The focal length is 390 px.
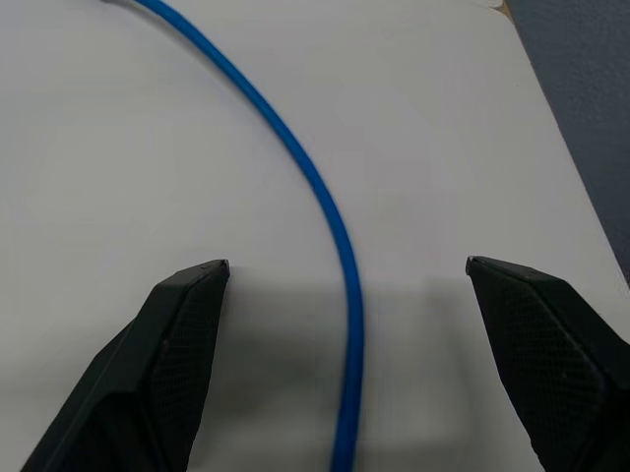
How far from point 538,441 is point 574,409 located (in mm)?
13

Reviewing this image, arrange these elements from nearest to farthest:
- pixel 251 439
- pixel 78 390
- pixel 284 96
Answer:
pixel 78 390 → pixel 251 439 → pixel 284 96

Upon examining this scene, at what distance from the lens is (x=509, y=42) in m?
0.18

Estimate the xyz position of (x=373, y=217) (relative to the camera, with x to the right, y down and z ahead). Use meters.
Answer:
(0.019, -0.006, 0.121)

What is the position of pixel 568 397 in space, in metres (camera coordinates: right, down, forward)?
(0.042, 0.027, 0.064)

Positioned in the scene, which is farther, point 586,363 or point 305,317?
point 305,317

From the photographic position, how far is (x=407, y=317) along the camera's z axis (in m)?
0.11

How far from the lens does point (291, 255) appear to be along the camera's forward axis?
0.363 ft

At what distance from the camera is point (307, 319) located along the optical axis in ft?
0.34

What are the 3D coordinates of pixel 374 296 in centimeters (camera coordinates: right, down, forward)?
(1.8, 1.7, 11.1)

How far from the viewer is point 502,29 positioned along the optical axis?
0.18 m

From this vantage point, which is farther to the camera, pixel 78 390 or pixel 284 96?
pixel 284 96

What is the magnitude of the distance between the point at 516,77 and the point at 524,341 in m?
0.14

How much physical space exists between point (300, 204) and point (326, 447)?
0.07 meters

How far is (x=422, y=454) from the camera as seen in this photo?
9.7cm

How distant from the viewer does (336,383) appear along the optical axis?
0.10 meters

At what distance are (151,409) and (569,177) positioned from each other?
0.17 m

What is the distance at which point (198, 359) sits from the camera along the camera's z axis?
0.252 feet

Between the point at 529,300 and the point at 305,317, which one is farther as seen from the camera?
the point at 305,317

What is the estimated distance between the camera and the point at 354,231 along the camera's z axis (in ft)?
0.39

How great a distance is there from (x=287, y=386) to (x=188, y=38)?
0.378ft

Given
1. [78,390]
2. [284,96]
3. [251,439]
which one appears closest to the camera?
[78,390]

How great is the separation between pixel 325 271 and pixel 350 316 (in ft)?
0.05
